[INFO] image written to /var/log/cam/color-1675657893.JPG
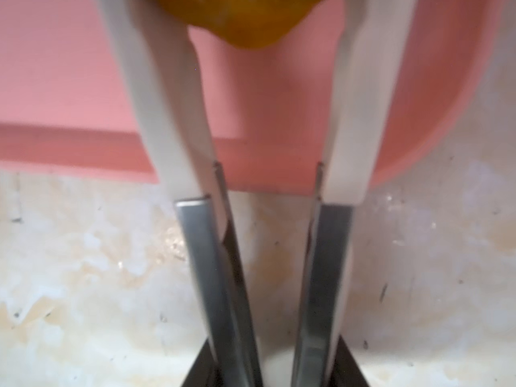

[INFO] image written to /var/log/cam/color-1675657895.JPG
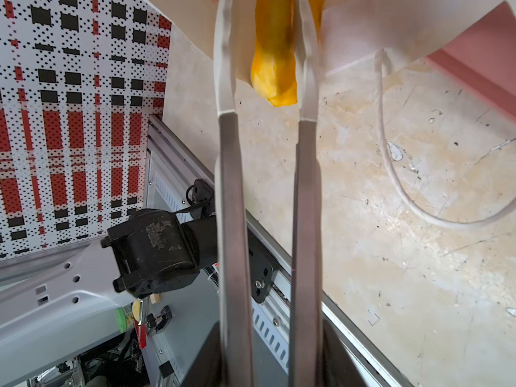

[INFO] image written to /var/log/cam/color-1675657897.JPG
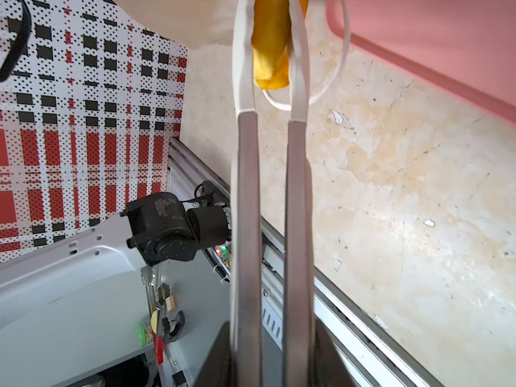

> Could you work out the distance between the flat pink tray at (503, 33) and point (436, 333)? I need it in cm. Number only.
20.6
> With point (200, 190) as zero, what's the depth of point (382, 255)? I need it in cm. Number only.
-29.7
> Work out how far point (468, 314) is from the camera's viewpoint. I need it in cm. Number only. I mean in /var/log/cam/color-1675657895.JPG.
19.1
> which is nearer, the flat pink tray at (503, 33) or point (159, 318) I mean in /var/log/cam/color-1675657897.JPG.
flat pink tray at (503, 33)
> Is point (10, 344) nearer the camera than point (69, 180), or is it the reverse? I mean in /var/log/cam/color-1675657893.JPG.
point (69, 180)
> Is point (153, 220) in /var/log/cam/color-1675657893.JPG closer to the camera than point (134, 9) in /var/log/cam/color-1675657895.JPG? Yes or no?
yes
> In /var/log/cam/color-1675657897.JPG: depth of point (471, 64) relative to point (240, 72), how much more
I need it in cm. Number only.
8.4
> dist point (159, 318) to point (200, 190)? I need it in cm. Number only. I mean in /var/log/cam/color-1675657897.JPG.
41.3
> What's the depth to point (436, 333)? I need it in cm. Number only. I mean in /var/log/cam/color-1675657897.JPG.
21.2
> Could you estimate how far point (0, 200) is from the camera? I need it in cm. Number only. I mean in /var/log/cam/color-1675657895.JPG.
48.5
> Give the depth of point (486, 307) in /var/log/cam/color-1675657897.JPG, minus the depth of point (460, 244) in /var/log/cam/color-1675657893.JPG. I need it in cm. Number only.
10.3
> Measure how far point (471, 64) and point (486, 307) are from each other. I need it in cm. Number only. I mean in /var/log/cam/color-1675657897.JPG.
15.8
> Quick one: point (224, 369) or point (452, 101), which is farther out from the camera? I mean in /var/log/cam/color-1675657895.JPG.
point (452, 101)
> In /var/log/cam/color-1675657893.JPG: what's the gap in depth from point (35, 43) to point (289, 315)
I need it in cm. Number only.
2.3
